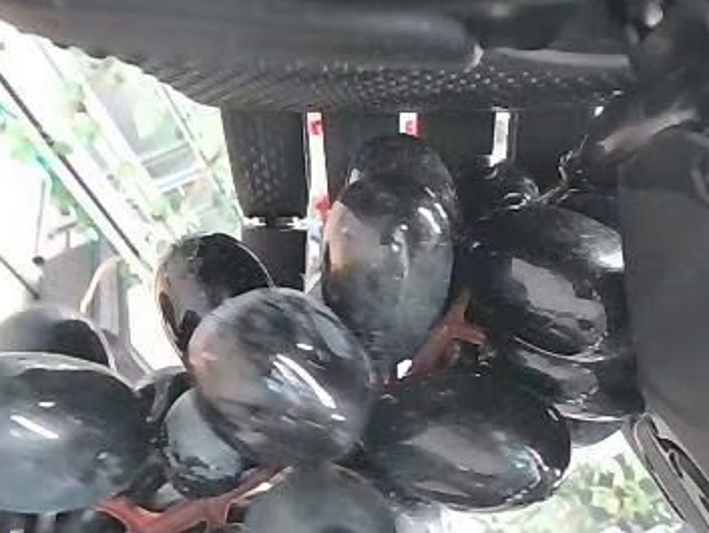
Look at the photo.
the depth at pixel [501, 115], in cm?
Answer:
Pixel [501, 115] sits about 10.0 cm away.
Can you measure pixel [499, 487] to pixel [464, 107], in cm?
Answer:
approx 5.6 cm
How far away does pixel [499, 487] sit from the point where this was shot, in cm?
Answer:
Close to 8.9 cm.
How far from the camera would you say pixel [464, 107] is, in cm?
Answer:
Looks like 8.8 cm.
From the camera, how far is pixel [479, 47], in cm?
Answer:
Roughly 7.0 cm from the viewpoint.
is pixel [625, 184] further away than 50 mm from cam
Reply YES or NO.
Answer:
YES
